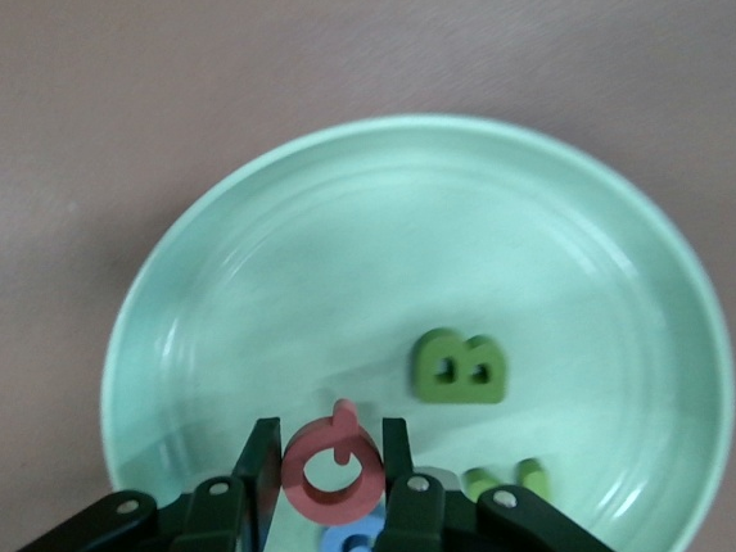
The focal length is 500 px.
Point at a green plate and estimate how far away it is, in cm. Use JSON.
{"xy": [287, 299], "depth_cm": 16.9}
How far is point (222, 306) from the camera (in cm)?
16.8
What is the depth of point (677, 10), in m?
0.153
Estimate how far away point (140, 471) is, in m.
0.164
